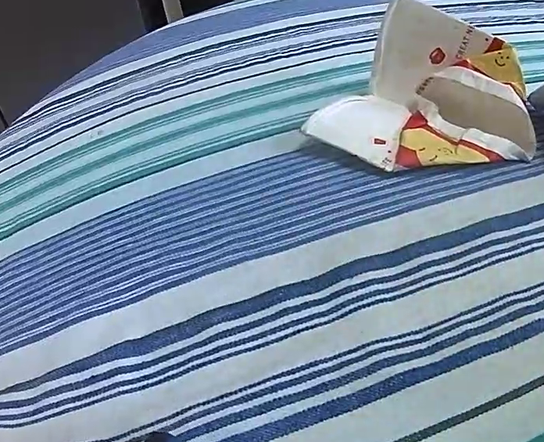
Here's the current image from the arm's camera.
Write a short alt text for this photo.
A crumpled red, yellow and white food wrapper lies on blue, green and white striped fabric.

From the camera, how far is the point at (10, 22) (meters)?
~0.807 metres

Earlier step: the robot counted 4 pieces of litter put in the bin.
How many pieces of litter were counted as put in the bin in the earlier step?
The robot counted 4 pieces of litter put in the bin.

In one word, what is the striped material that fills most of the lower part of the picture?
Fabric

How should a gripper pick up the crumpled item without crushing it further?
Pinch an edge gently

